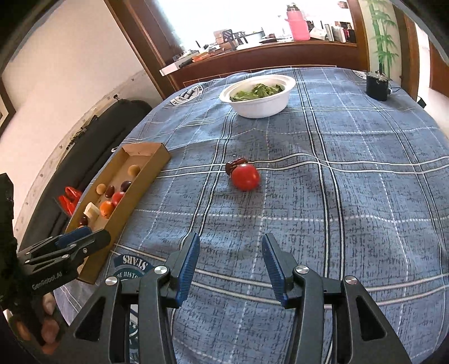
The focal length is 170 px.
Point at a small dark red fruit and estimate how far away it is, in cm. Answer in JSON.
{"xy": [234, 165], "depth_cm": 22.3}
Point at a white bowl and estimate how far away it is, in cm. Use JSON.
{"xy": [260, 103], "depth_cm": 25.5}
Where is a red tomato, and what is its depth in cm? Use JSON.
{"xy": [245, 176], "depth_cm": 19.9}
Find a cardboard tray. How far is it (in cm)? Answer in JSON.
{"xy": [141, 191], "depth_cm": 27.9}
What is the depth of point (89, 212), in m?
0.287
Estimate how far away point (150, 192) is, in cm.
28.3
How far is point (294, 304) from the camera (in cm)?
6.2
